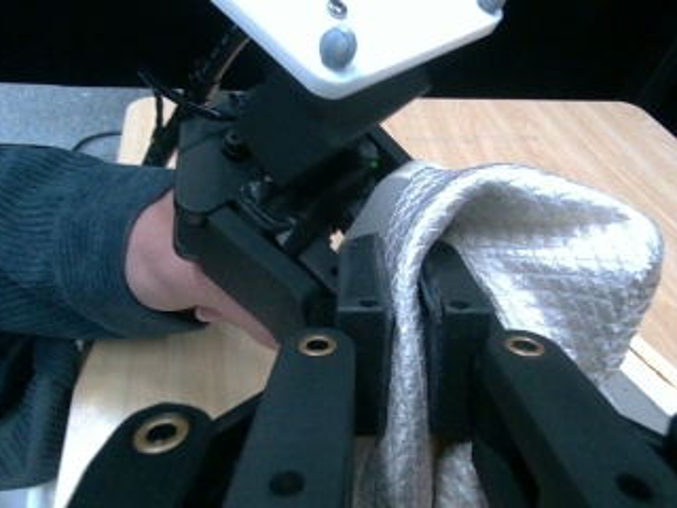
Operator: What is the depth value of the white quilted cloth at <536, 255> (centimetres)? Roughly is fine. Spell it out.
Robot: nine centimetres
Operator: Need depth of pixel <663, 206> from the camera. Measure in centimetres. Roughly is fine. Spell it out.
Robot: forty-three centimetres
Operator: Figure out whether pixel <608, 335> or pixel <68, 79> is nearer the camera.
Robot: pixel <608, 335>
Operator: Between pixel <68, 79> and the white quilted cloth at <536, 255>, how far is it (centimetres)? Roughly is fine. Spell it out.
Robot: one hundred twenty-eight centimetres
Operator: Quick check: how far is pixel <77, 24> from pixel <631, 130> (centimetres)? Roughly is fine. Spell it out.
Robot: one hundred six centimetres
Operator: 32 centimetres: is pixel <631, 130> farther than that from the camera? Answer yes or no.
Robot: yes
